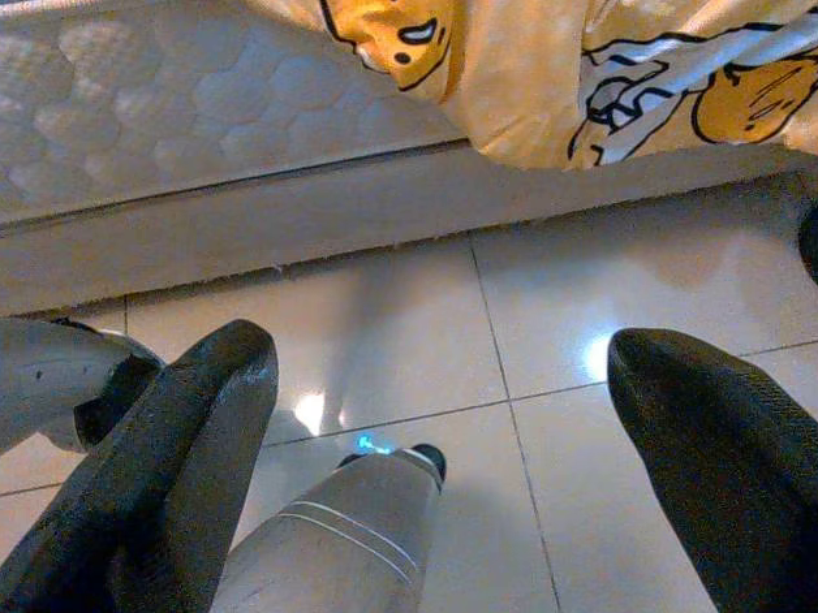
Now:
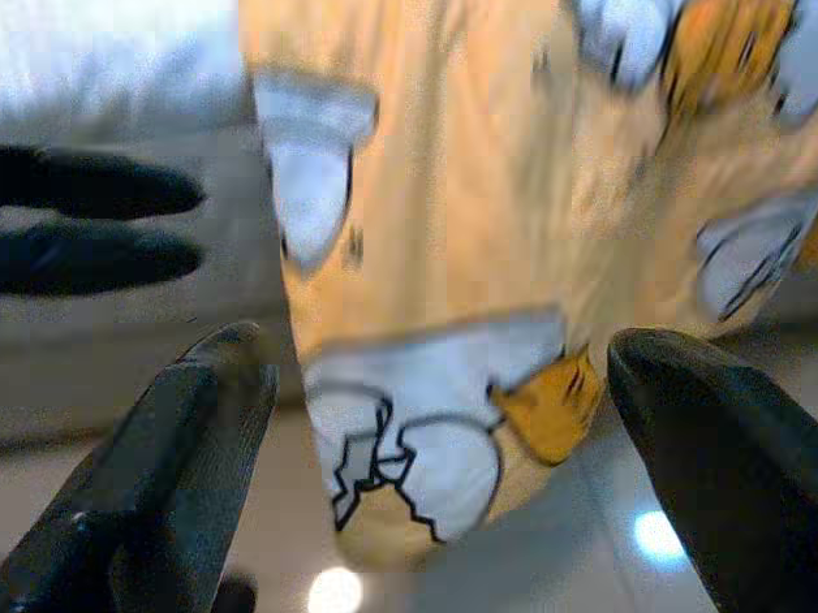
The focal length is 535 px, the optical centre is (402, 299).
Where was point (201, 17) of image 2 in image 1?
out of view
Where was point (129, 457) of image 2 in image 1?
on the gripper
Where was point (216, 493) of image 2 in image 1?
on the gripper
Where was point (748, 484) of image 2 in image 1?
on the gripper
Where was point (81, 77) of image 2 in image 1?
out of view
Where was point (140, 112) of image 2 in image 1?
out of view
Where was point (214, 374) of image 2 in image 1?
on the gripper
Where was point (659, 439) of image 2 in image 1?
on the gripper
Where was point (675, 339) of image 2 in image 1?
on the gripper
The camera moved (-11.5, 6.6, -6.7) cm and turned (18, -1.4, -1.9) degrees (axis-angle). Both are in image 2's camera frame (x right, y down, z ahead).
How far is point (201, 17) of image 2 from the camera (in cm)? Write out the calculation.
Same point in image 1: out of view, so can't triangulate
Depth by eye ≈ 41.8 cm
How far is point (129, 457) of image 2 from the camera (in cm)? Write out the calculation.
Same point in image 1: it moves with the camera, so can't triangulate
Depth by eye ≈ 6.2 cm
